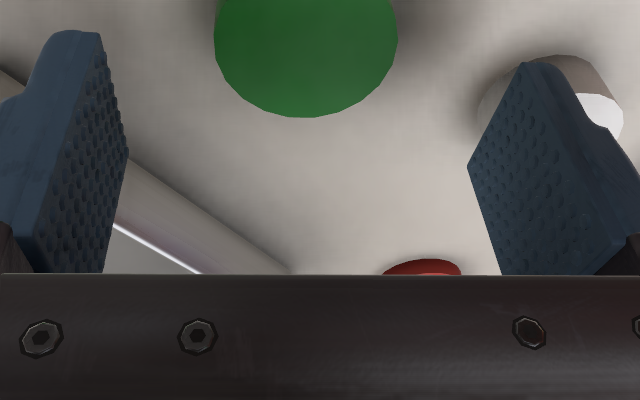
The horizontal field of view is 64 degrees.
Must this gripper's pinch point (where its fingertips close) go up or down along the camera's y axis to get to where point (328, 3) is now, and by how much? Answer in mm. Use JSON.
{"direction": "up", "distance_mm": 25}

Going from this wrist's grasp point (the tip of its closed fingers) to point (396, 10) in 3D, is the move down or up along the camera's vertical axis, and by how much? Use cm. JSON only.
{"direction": "up", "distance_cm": 2.9}

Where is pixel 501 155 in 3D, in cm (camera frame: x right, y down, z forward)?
(4.6, -1.1, 12.9)

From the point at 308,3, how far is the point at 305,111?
0.113 ft

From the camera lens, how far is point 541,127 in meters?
0.111

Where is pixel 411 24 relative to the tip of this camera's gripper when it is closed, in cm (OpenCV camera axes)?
(2.8, -2.7, 1.5)

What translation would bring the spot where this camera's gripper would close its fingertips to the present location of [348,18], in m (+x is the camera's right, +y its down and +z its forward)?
(0.009, -0.022, -0.002)

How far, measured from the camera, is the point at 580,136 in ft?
0.346

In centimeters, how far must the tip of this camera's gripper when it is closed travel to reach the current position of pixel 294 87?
1.7

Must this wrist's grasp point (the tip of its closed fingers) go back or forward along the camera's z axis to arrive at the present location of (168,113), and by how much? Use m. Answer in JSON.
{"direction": "forward", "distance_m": 0.035}

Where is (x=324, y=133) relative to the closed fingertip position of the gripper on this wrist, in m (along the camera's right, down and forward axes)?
(0.003, 0.000, 0.047)

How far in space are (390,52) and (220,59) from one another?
4.5 centimetres

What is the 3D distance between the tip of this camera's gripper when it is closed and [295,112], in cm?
2.2

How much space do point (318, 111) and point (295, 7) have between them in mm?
34

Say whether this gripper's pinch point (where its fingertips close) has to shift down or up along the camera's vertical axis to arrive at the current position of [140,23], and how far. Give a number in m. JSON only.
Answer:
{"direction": "up", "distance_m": 0.025}

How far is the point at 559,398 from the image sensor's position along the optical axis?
6.3 cm

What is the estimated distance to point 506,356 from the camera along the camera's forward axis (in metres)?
0.066

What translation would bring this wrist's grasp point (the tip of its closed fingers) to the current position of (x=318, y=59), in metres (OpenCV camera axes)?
(0.001, -0.015, 0.007)

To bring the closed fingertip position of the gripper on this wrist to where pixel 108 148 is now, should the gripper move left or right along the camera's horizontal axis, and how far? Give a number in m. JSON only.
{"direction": "left", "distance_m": 0.046}

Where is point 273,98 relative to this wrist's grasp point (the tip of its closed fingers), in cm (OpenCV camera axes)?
(-1.2, -0.6, 1.6)
